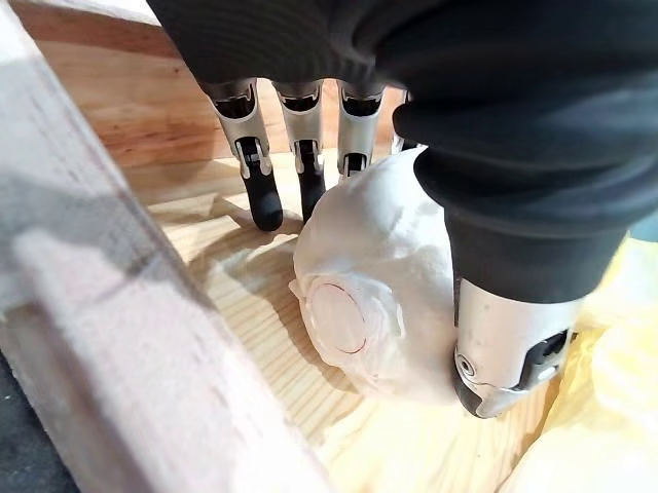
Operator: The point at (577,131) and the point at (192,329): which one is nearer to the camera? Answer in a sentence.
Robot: It's the point at (577,131).
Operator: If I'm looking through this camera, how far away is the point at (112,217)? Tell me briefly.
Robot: 6.9 cm.
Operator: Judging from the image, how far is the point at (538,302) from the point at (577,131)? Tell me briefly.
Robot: Somewhere around 3.7 cm.
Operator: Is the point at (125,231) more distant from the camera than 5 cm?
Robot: Yes
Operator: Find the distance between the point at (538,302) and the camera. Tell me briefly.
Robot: Somewhere near 6.7 cm.
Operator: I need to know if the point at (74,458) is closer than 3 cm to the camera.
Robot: No
